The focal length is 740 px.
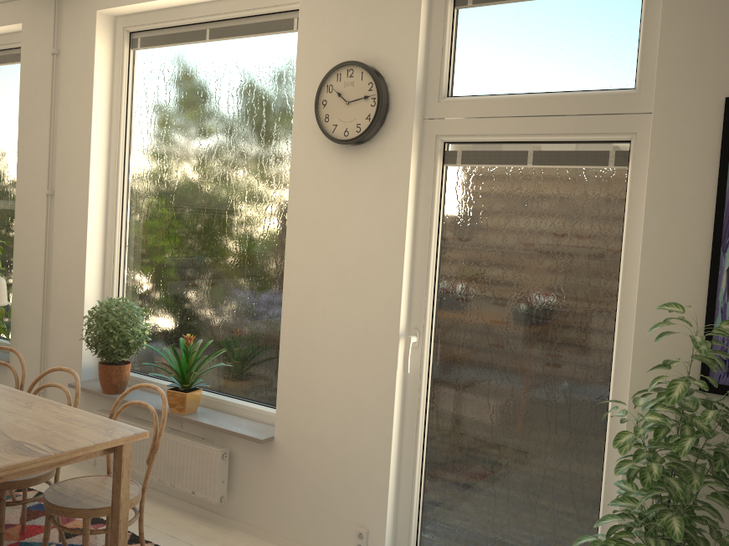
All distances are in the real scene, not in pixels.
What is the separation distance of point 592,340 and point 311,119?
5.31 ft

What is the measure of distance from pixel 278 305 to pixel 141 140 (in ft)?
4.70

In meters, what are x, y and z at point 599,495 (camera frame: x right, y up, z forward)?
(0.91, -0.86, 2.88)

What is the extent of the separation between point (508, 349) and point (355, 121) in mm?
1184

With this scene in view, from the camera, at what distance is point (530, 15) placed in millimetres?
2991

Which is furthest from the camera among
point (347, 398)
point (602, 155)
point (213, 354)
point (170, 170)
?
point (170, 170)

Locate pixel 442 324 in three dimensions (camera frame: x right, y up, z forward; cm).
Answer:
(34, -22, 325)

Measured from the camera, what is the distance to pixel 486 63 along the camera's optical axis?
3104 mm

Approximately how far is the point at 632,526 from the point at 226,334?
7.90ft

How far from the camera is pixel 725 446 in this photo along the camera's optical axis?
2.30 metres

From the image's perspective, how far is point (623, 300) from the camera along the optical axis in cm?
278

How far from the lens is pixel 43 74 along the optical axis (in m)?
4.67

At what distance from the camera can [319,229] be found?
11.4 ft

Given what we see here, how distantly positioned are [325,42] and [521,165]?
1107 mm

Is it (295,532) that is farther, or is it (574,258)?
(295,532)

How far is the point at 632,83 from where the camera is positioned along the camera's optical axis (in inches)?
109

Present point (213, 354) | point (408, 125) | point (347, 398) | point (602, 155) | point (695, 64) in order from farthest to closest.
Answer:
point (213, 354)
point (347, 398)
point (408, 125)
point (602, 155)
point (695, 64)

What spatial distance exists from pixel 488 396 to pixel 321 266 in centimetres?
97

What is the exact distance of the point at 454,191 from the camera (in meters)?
3.20

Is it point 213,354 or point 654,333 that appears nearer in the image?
point 654,333

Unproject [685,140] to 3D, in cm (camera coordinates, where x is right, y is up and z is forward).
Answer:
(111, 46, 257)

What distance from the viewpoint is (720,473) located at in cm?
233
